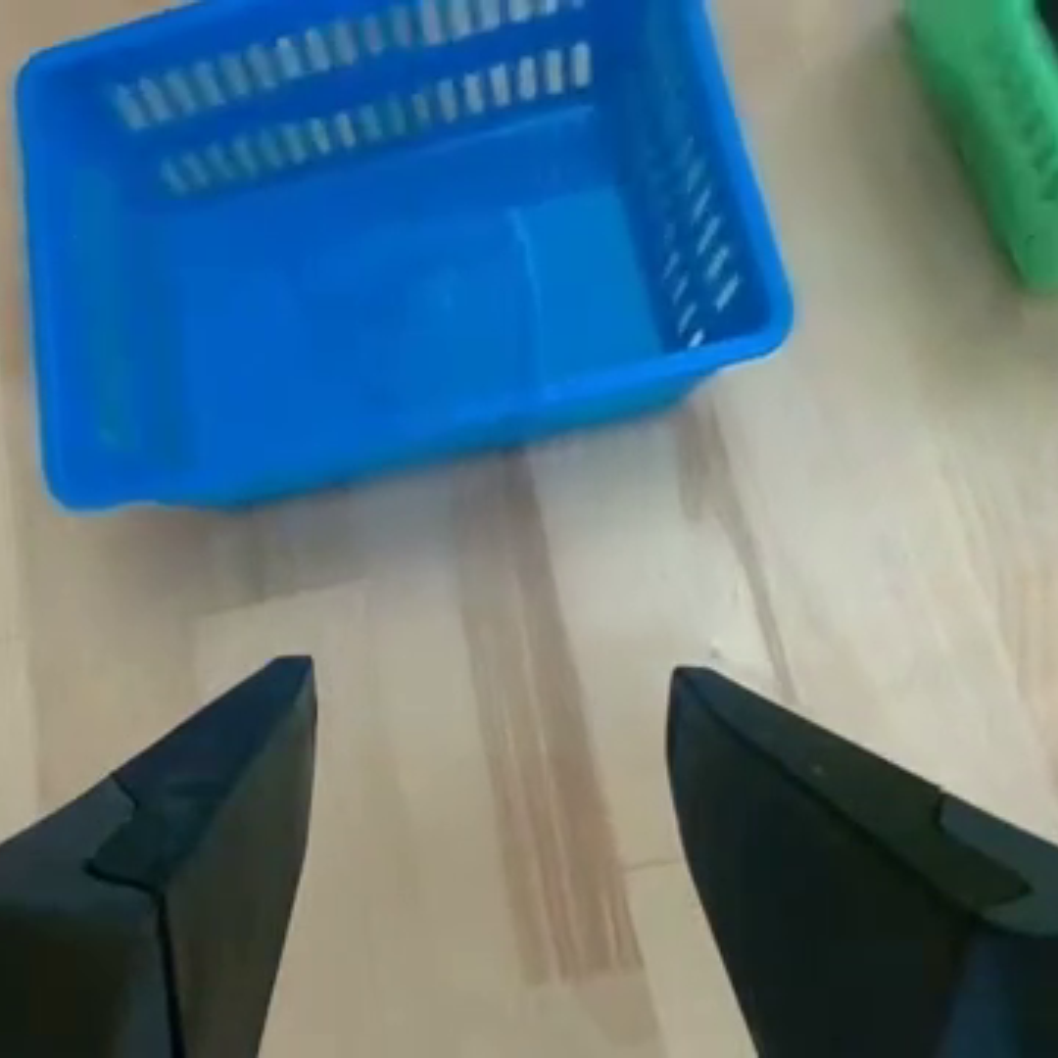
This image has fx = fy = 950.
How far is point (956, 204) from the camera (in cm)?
23.2
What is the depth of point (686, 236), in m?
0.21
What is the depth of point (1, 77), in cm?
29.2
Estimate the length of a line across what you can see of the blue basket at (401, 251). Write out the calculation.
True size ≈ 15.0 cm
Opposite edges: (33, 294), (740, 140)
Size in the image = sqrt((740 - 33)^2 + (294 - 140)^2) = 724 px
